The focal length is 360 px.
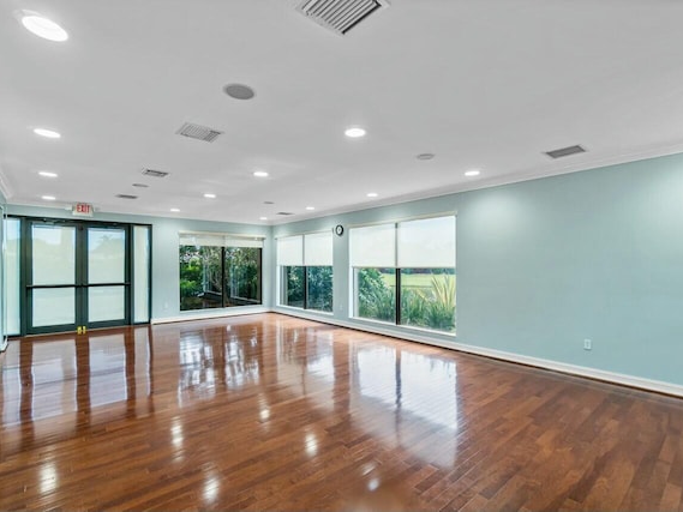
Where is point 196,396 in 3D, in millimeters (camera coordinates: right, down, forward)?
(-1512, 1463, 3739)

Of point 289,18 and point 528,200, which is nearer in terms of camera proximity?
point 289,18

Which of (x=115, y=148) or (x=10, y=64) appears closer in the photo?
(x=10, y=64)

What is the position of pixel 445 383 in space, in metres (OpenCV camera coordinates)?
(1.20, 1.45, 4.09)

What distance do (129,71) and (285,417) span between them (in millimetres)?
2895

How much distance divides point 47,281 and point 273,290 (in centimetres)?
499

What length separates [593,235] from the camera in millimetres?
4261

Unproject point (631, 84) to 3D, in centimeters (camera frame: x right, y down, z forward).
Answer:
(198, -117, 243)

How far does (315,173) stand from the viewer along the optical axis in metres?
4.76

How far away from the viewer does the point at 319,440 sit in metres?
2.78

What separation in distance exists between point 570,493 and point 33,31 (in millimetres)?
3939

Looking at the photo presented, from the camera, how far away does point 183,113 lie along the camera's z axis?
2.89m

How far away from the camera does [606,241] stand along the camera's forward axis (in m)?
4.16

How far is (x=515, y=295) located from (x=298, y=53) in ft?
14.2

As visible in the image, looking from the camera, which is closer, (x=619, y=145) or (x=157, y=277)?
(x=619, y=145)

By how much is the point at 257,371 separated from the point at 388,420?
82.8 inches

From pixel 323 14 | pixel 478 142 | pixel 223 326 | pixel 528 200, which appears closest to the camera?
pixel 323 14

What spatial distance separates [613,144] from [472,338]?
314 centimetres

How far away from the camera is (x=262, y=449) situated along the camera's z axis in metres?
2.66

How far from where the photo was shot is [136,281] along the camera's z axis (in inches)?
321

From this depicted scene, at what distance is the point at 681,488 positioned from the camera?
7.13 ft

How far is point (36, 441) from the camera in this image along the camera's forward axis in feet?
9.09

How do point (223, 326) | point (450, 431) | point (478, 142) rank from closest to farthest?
point (450, 431), point (478, 142), point (223, 326)
